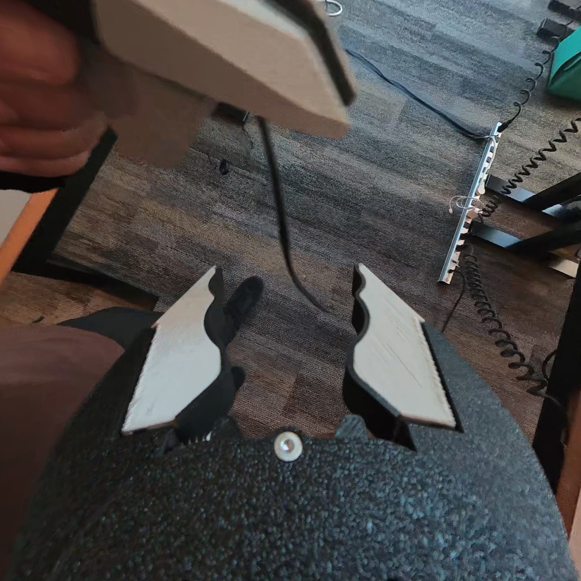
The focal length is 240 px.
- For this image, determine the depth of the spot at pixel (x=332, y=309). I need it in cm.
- ~116.0 cm.
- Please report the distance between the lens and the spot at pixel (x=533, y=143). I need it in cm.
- ~130.9 cm.
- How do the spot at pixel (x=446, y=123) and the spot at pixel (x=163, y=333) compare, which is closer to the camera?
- The spot at pixel (x=163, y=333).
